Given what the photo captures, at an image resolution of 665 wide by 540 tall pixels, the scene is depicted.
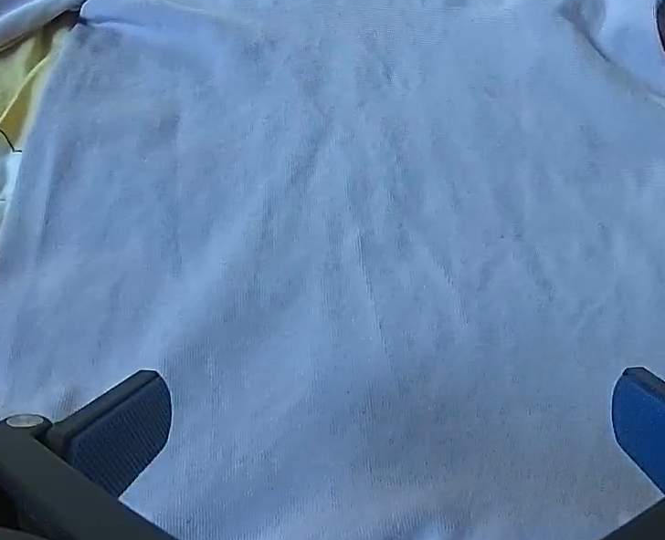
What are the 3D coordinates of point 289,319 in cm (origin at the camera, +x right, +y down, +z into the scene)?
(-1.4, 1.6, 21.9)

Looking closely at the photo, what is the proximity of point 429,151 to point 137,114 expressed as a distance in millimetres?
121

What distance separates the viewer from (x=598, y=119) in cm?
27.0

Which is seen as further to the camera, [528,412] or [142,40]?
[142,40]

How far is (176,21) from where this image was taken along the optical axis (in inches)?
11.83

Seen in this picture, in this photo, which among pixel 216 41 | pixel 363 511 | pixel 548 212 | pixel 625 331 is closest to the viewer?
pixel 363 511

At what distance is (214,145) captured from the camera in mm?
262

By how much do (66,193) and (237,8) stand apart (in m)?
0.13

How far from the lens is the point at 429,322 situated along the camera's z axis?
0.22m

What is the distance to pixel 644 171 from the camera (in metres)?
0.26

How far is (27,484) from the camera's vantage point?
7.9 centimetres

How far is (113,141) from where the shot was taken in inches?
10.28

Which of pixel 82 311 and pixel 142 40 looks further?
pixel 142 40

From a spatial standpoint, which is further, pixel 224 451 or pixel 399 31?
pixel 399 31

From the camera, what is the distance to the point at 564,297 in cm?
22.3

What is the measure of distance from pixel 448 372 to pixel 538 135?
0.370 ft

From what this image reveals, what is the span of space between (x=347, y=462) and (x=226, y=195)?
0.11m

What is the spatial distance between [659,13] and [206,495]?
310 mm

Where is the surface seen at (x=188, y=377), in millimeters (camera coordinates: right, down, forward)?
(-45, 34, 208)

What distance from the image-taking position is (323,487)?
189 mm

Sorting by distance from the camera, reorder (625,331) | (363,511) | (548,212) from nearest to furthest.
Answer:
(363,511) → (625,331) → (548,212)

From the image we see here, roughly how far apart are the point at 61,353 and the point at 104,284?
29 millimetres

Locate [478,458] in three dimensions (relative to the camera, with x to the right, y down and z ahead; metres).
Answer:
(0.042, 0.056, 0.193)
